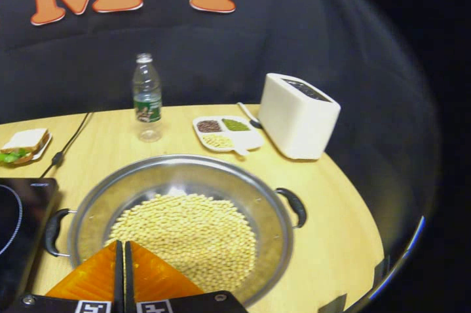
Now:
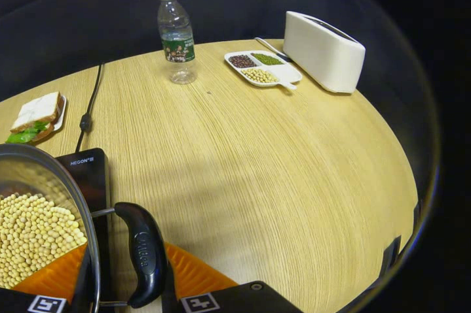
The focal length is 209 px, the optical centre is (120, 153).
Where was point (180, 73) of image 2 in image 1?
[147, 132]
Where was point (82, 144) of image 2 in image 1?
[48, 174]
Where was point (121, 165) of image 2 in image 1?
[70, 198]
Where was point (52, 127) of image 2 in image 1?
[32, 156]
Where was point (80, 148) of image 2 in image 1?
[45, 176]
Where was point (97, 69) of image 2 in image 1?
[84, 116]
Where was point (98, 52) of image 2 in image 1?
[91, 100]
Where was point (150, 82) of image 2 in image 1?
[122, 135]
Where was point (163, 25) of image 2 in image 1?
[137, 86]
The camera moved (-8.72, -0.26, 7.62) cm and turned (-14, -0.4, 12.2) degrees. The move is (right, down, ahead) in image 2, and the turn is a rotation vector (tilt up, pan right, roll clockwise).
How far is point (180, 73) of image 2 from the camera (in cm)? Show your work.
Same point in image 1: (147, 132)
Lens distortion: too large to triangulate
Depth by eye ≈ 39.4 cm
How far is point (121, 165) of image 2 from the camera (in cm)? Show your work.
Same point in image 1: (70, 198)
Lens distortion: too large to triangulate
Depth by eye ≈ 32.5 cm
